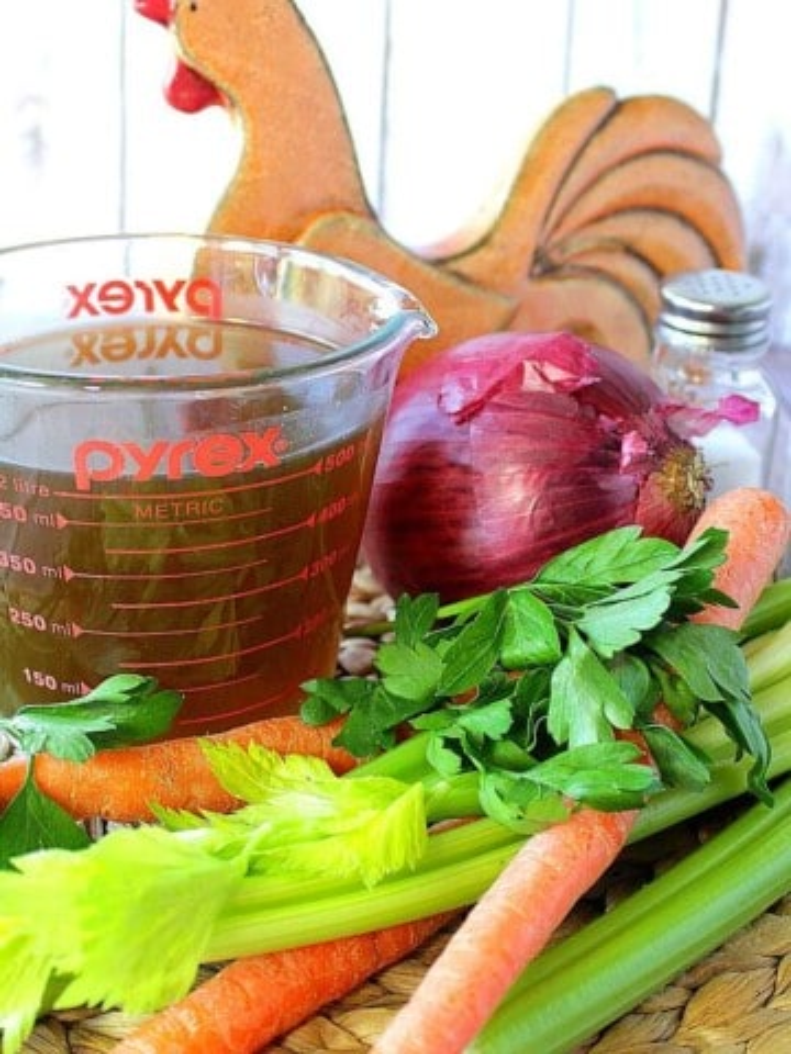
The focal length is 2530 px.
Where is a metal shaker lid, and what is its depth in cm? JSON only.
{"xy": [717, 308], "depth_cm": 78.7}
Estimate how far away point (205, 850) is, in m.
0.566
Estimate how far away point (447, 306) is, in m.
0.825
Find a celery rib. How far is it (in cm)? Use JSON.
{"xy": [354, 907], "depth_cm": 57.8}
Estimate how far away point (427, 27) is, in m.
0.912
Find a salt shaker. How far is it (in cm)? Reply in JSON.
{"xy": [721, 367], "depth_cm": 81.8}
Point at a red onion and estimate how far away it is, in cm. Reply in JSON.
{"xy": [526, 464], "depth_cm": 69.3}
